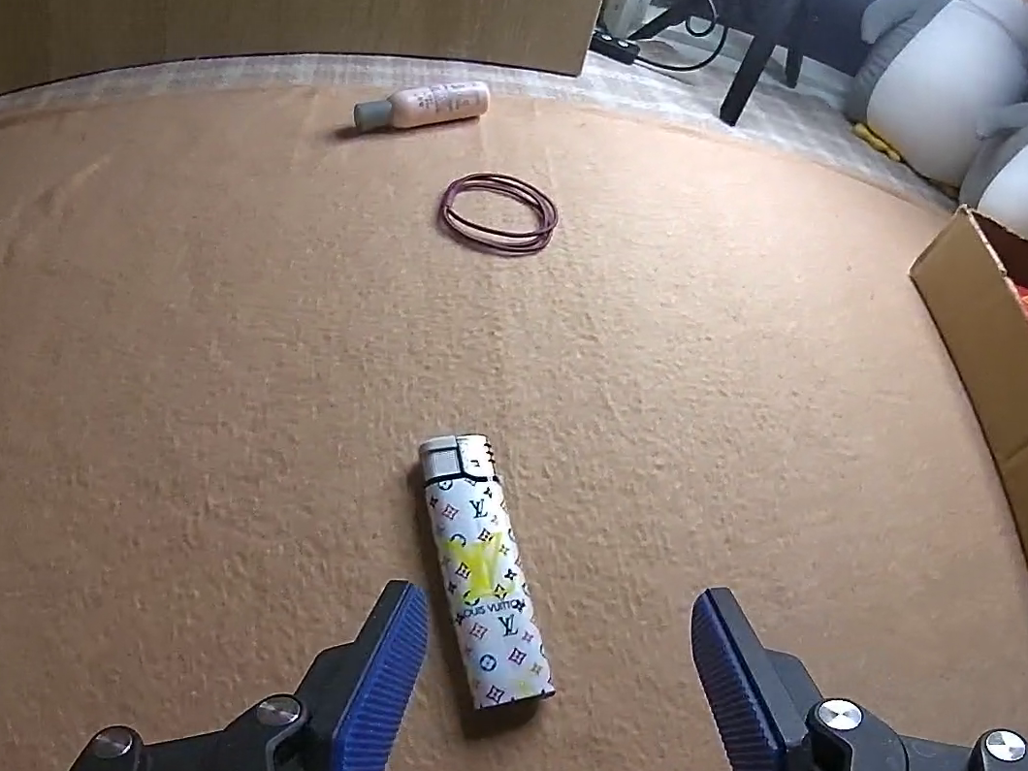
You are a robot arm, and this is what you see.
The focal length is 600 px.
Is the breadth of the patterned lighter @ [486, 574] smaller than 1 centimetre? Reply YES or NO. NO
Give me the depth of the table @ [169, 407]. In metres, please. about 0.17 metres
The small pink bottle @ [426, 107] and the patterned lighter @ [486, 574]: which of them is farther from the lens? the small pink bottle
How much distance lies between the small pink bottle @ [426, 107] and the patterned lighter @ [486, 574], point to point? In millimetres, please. about 242 millimetres
